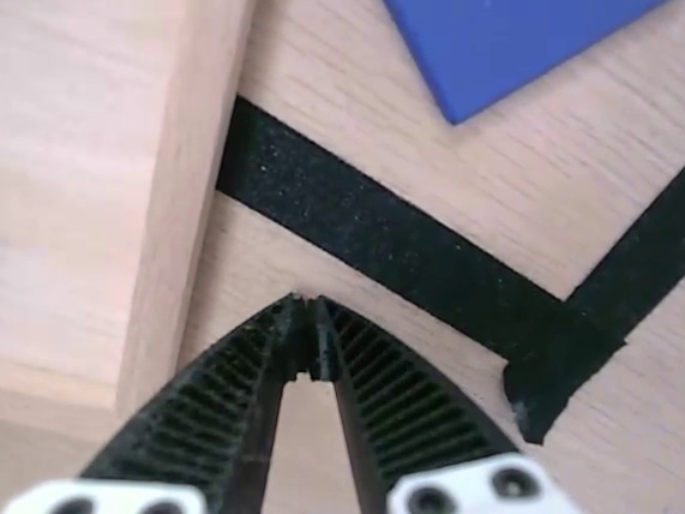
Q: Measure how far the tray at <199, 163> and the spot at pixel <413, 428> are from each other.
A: 6.1 cm
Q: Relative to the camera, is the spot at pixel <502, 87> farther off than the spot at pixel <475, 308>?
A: Nope
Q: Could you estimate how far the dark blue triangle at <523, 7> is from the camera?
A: 9.0 cm
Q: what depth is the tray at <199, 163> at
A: 10.4 cm
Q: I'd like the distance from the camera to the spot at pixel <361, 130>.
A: 10.6 cm
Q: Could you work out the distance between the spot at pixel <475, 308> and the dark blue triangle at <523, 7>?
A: 6.2 cm
